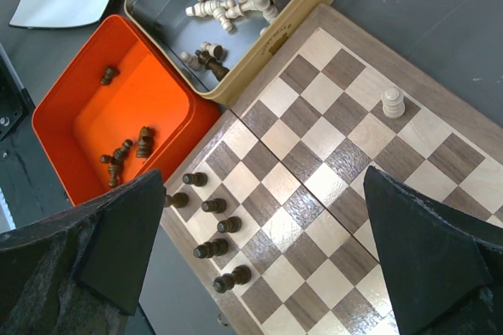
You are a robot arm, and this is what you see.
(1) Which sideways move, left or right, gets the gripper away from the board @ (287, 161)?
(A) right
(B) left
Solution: (B)
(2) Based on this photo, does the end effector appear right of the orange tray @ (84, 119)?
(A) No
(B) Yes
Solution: (B)
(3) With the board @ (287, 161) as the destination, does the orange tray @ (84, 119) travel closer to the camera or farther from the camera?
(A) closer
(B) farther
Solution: (A)
